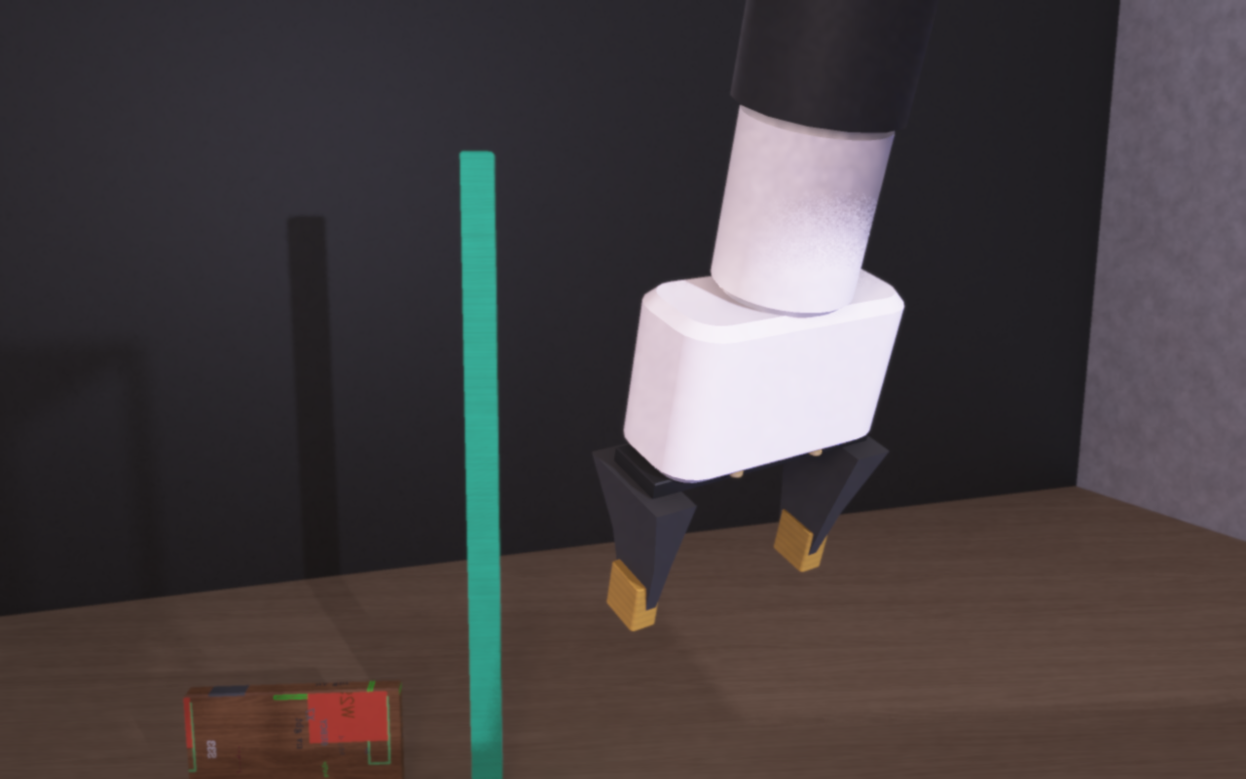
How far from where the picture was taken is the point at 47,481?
306.9 centimetres

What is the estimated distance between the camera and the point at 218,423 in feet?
10.574

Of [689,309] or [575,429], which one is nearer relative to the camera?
[689,309]

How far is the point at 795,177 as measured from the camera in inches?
11.03

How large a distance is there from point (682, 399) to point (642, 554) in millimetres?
63

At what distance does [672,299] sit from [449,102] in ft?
10.518

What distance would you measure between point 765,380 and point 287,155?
3.144 m

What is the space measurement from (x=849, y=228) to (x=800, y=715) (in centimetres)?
242.5

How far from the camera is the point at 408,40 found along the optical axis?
127.69 inches

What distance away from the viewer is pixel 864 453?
14.06 inches

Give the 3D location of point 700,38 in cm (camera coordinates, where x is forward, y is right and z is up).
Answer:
(360.9, 27.4, 124.1)

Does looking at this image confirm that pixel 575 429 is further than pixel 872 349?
Yes

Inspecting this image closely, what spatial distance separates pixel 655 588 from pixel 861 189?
14.5 centimetres

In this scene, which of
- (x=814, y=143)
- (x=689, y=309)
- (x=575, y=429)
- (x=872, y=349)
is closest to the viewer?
(x=814, y=143)

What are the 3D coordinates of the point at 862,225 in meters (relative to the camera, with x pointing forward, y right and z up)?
(0.293, 0.069, 0.047)

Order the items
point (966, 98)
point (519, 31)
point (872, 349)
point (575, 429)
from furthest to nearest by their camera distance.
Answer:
point (966, 98), point (575, 429), point (519, 31), point (872, 349)

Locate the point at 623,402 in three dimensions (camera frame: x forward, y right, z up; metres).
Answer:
(3.735, 0.002, -0.048)

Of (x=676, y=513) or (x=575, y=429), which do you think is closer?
(x=676, y=513)

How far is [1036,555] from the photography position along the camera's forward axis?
12.179ft

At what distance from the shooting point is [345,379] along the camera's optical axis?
3347 mm

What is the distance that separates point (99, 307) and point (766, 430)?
3173mm

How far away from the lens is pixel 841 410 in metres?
0.334

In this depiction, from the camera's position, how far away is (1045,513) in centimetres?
422.5
